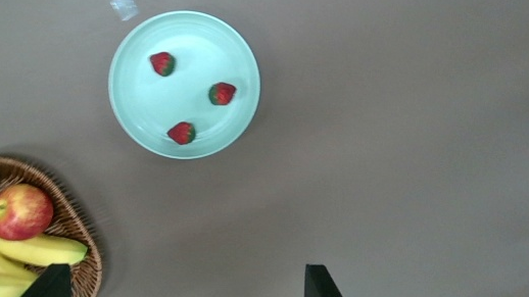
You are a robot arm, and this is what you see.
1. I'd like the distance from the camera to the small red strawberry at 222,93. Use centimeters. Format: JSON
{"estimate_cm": 52.5}
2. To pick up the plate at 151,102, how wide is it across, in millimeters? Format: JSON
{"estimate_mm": 201}
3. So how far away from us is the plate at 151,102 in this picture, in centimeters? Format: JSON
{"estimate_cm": 54.6}
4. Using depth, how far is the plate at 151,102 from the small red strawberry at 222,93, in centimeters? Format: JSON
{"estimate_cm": 9.9}
